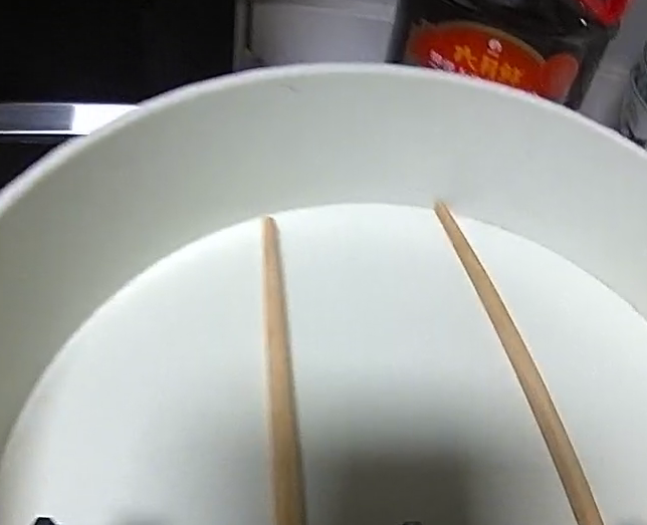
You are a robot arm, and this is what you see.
In this picture, how far from the camera is pixel <305, 300>, in mm? No need to be exact. Approximately 204 mm.
As seen in the photo, which lies farther from the camera: pixel <117, 474> or pixel <639, 441>? Pixel <639, 441>.
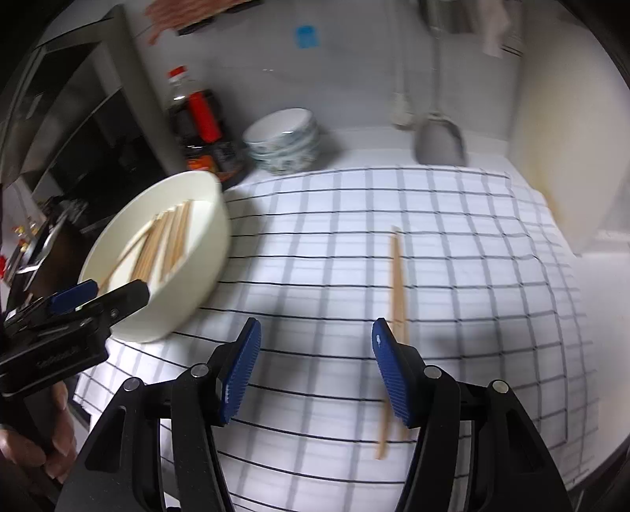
In this picture, how far from the camera is the bowl near <204, 252>, in mm? No need to be exact. Approximately 244 mm.
As seen in the photo, which lies farther from the camera: pixel <293, 249> or pixel <143, 320>? Pixel <293, 249>.
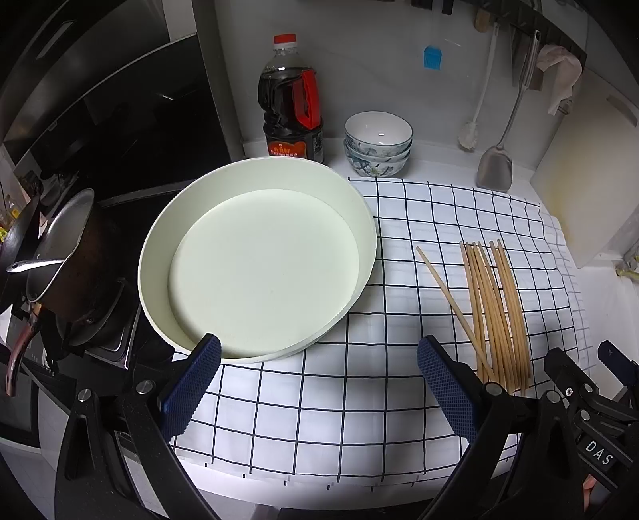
In this picture, how far from the camera is the chopsticks near <495, 308>, in mm? No need to be exact. Approximately 279 mm.
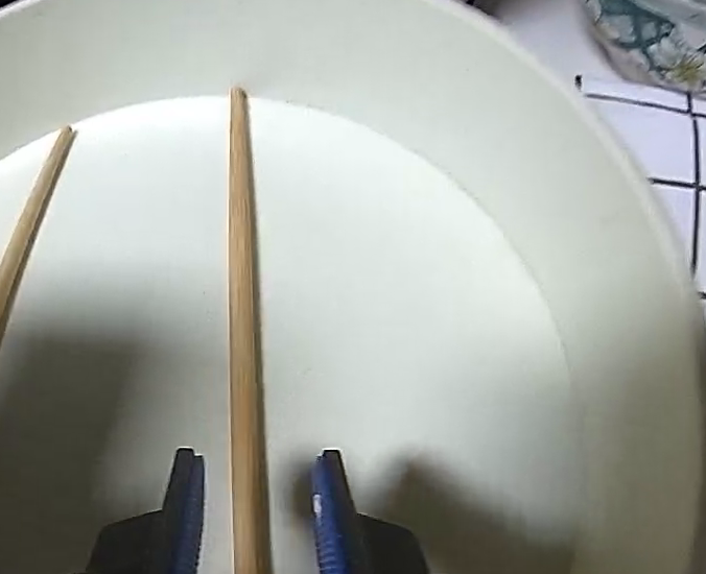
In this picture, how far from the camera is pixel <538, 420>, in mm? No need to be exact. Approximately 159 mm.
